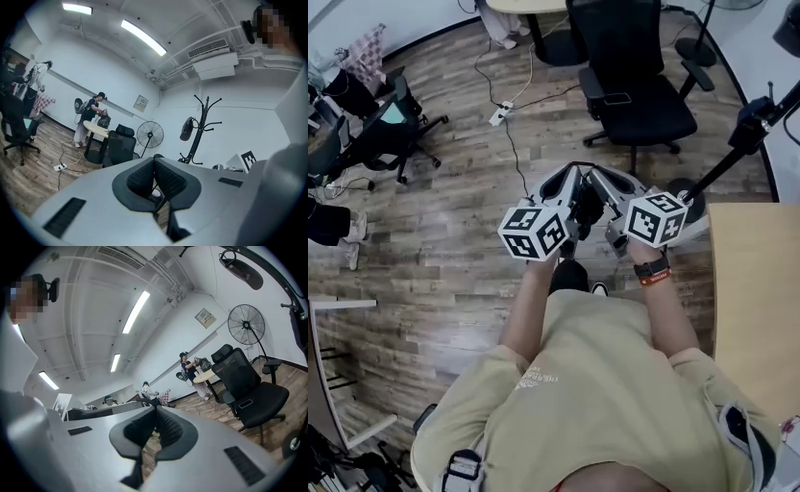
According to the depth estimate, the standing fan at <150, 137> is 227cm from the camera.
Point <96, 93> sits 201cm from the camera.
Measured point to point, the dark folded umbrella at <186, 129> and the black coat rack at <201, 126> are 22cm apart.
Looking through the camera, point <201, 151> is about 134cm away.
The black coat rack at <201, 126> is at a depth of 76cm.
